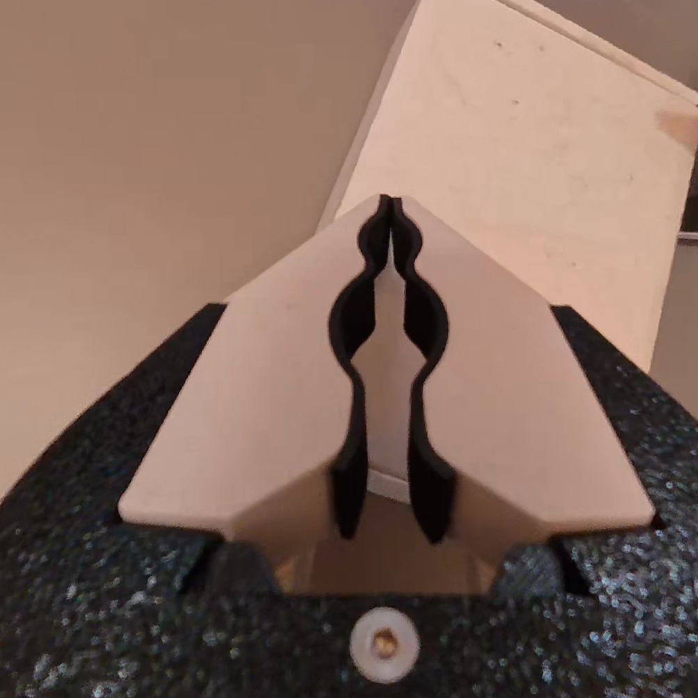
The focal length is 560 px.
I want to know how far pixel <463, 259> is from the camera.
about 10.6 cm

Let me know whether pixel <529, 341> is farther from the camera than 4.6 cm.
yes

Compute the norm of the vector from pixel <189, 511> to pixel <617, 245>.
about 14.6 cm

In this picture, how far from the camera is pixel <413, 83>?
about 15.2 cm

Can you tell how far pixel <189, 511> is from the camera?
about 7.0 cm

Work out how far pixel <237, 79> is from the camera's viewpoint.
about 19.4 cm

